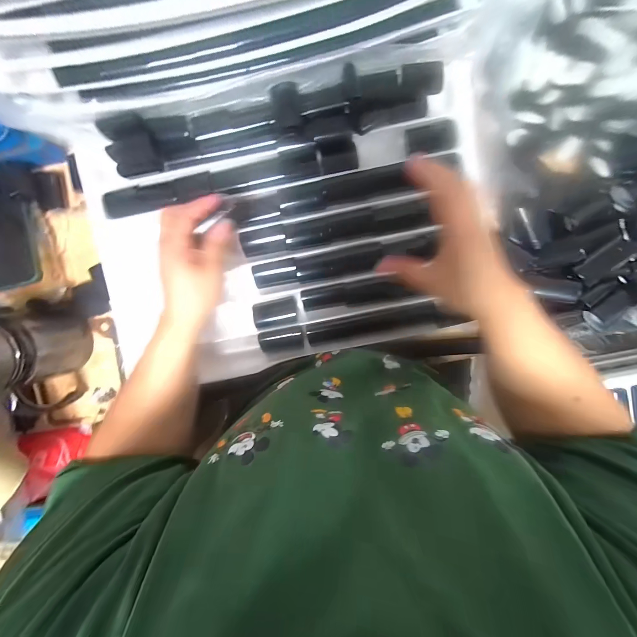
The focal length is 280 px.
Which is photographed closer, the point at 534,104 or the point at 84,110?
the point at 84,110

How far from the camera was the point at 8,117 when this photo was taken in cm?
29.6

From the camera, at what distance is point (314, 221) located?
14.41 inches

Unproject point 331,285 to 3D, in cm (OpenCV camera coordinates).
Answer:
(1.7, -4.5, 37.7)

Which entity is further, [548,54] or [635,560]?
[548,54]

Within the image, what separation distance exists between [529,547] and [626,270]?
1.237 ft

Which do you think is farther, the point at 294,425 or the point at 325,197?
the point at 325,197

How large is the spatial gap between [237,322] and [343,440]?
22.7 cm

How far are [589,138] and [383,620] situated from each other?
52.1cm

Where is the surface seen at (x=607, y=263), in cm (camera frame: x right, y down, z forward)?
(35.5, -6.7, 34.6)

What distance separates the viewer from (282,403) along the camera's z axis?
10.40 inches

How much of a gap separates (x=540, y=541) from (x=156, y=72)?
49.8cm

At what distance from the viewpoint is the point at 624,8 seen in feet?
1.007

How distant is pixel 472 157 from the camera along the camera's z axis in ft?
1.196

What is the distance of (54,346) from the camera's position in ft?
1.308

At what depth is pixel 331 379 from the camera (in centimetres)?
31.2

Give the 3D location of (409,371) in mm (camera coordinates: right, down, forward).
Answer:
(105, 61, 325)

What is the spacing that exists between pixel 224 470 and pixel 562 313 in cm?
43.3

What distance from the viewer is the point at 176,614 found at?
13.7 cm

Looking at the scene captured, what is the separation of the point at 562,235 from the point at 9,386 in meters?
0.680

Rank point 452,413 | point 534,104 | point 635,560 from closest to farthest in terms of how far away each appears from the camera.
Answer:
point 635,560 → point 452,413 → point 534,104

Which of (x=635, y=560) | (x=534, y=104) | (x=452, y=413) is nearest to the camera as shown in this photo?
(x=635, y=560)

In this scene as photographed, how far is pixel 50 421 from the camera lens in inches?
16.38
